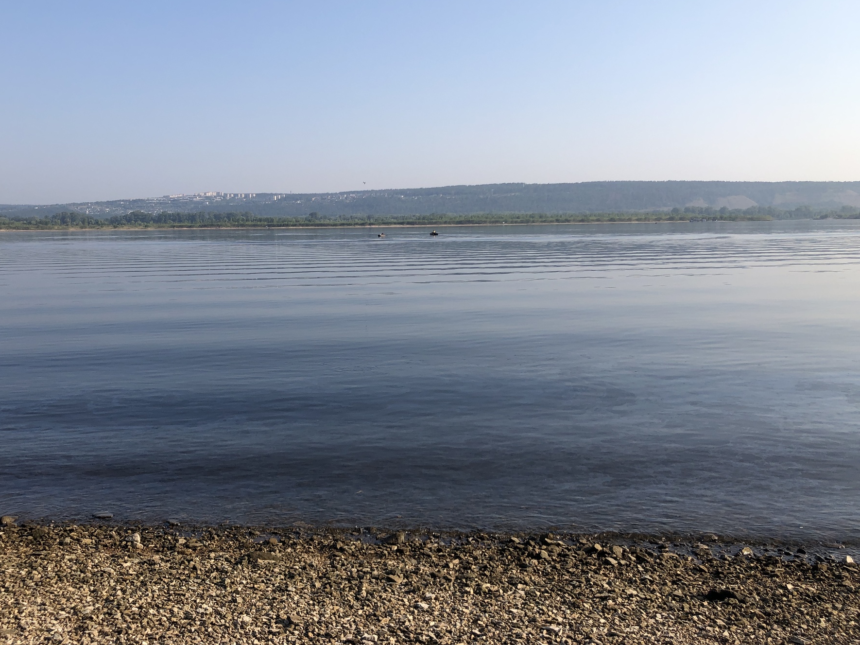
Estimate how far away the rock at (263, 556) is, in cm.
910.9
